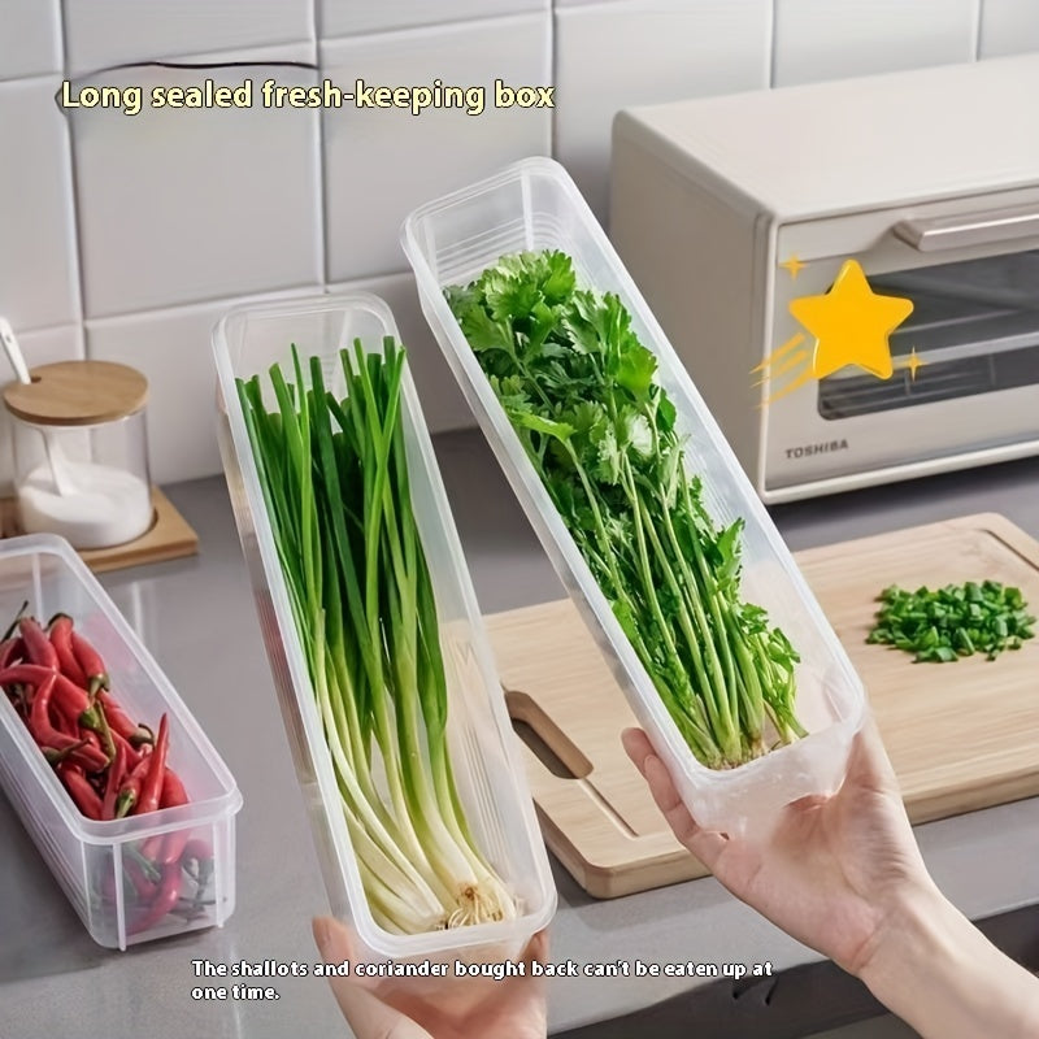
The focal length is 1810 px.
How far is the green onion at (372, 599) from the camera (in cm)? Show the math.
Edges: (312, 355), (429, 933)
Real size ≈ 34.3 cm
Size in the image = √((429 - 312)² + (933 - 355)²) = 590 px
Depth = focal length × real size / size in the image = 1810 × 34.3 / 590 = 105.2 cm
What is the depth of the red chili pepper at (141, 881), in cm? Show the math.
Edges: (123, 854), (149, 902)
Real size ≈ 3.2 cm
Size in the image = √((149 - 123)² + (902 - 854)²) = 55 px
Depth = focal length × real size / size in the image = 1810 × 3.2 / 55 = 105.3 cm
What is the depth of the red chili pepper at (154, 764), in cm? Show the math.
Edges: (166, 714), (145, 814)
Real size ≈ 6.1 cm
Size in the image = √((166 - 145)² + (814 - 714)²) = 102 px
Depth = focal length × real size / size in the image = 1810 × 6.1 / 102 = 108.2 cm
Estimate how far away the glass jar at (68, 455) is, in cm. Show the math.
Edges: (78, 360), (78, 550)
Real size ≈ 15.3 cm
Size in the image = 550 - 360 = 190 px
Depth = focal length × real size / size in the image = 1810 × 15.3 / 190 = 145.8 cm
